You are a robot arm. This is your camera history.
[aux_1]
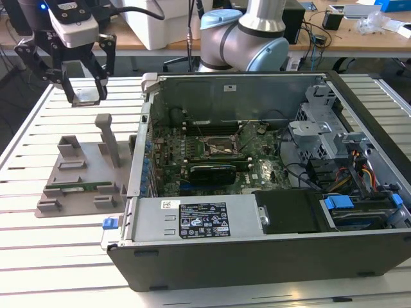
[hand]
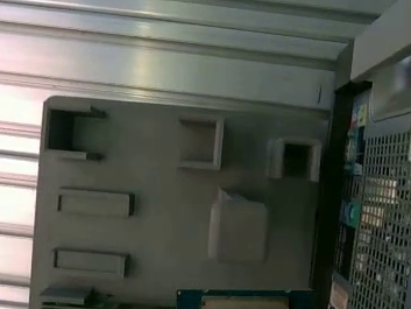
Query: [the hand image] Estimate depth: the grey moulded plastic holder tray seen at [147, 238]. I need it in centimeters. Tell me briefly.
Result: The grey moulded plastic holder tray seen at [147, 238] sits about 35.8 centimeters away.
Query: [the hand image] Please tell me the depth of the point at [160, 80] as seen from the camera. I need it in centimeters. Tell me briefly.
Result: Roughly 36.7 centimeters from the viewpoint.
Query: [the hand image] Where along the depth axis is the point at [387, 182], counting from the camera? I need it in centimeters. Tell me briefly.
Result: Depth: 26.3 centimeters.
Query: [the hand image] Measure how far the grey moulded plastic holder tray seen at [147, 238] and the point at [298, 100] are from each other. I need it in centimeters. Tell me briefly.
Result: My estimate is 16.0 centimeters.
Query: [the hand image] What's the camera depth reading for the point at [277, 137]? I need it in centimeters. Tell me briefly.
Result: 35.9 centimeters.
